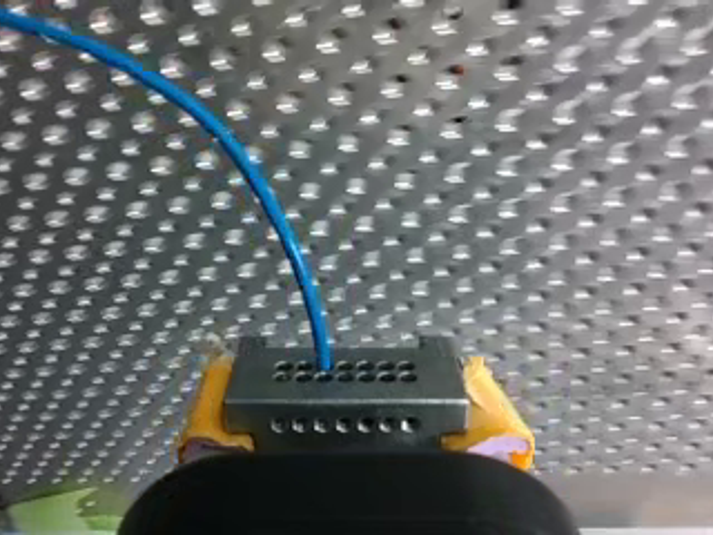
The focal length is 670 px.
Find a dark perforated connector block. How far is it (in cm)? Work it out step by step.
Position in the image: (386, 402)
Edges: (225, 395), (464, 392)
Apparent size = sqrt((464 - 225)^2 + (395 - 392)^2) = 239 px
Real size ≈ 4.0 cm
Distance from the camera = focal length * real size / apparent size = 670 * 4.0 / 239 = 11.2 cm
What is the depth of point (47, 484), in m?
0.47
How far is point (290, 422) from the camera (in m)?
0.11
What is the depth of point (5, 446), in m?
0.45
